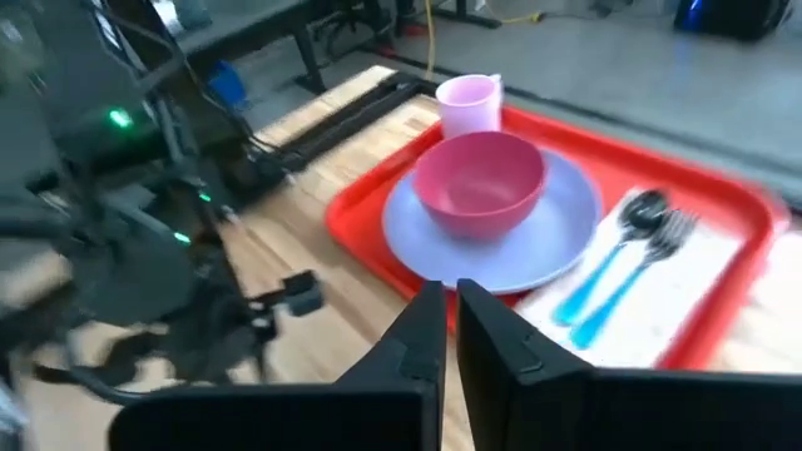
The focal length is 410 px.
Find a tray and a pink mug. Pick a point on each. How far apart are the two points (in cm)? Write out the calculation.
Tray: at (733, 206), depth: about 45.9 cm
Pink mug: at (471, 93), depth: about 58.8 cm
Offset in the image plane: about 32.7 cm
Depth offset = 58.8 - 45.9 = 12.9 cm
Straight-line distance = sqrt(offset in the image plane^2 + depth offset^2) = sqrt(32.7^2 + 12.9^2) = 35.2 cm
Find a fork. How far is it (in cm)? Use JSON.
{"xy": [669, 238], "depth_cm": 43.1}
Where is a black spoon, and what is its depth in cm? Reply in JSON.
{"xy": [642, 217], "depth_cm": 44.3}
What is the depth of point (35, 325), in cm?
52.2
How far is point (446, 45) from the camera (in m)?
3.140
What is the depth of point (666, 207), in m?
0.441
